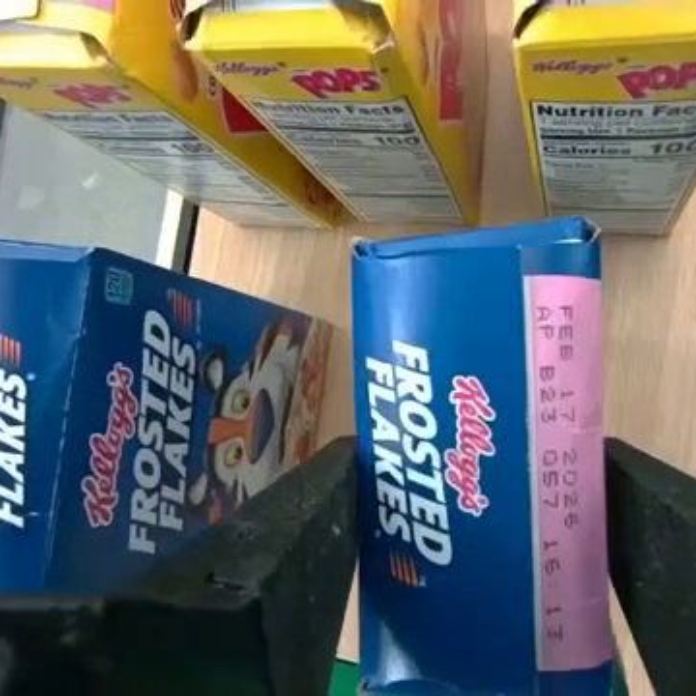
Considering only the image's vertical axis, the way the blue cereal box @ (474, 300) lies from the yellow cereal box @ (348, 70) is down.
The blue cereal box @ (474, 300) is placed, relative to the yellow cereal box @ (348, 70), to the right in this shot.
